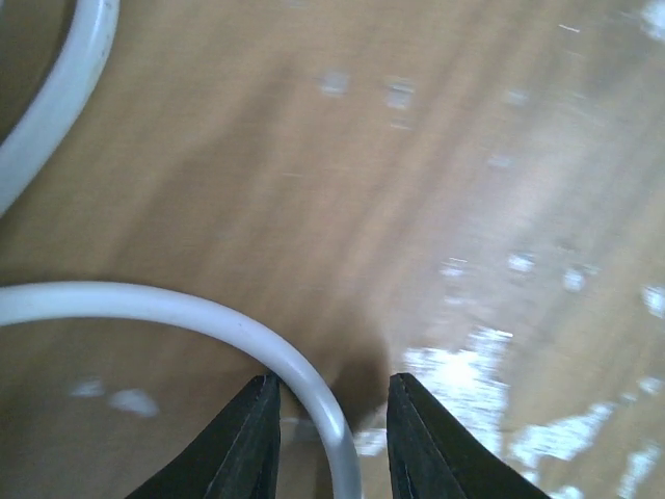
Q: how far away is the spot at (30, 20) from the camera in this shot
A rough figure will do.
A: Its depth is about 3 inches.
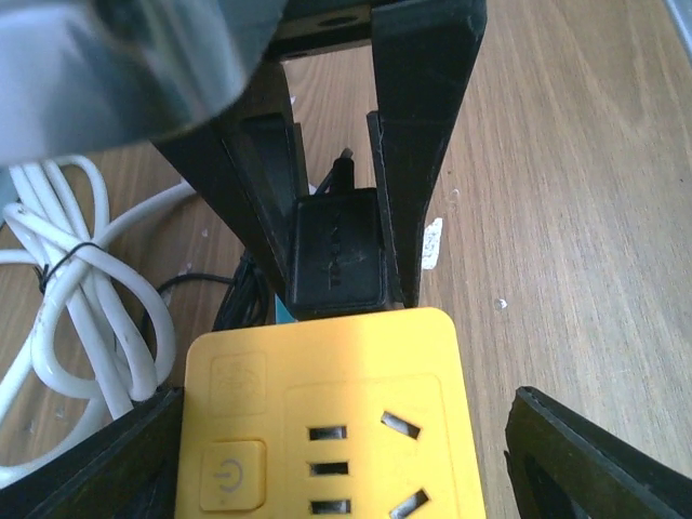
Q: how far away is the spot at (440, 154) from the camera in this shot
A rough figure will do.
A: Its depth is about 3 inches.
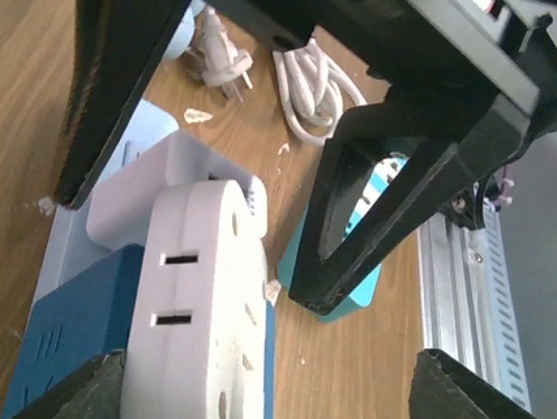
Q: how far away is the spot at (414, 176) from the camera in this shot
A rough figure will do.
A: Its depth is about 6 inches.
